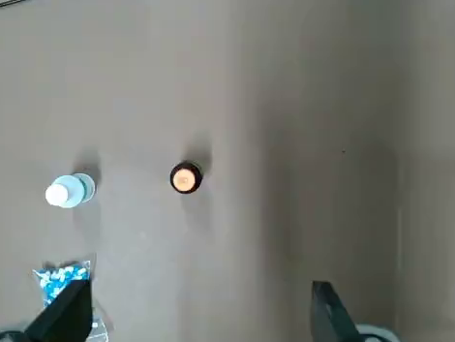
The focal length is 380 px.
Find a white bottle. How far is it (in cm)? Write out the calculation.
Pixel: (70, 191)
Endpoints: (68, 176), (73, 206)
Size in pixels = √((73 - 68)² + (206 - 176)²) = 30 px
Real size ≈ 4.3 cm
Distance = focal length × real size / size in pixels = 380 × 4.3 / 30 = 54.5 cm
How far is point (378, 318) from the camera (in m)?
0.62
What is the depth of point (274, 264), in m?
0.61
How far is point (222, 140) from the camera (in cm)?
60.2
